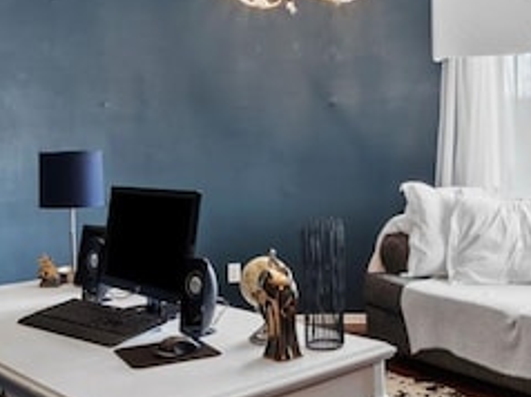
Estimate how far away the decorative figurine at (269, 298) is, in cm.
184.8
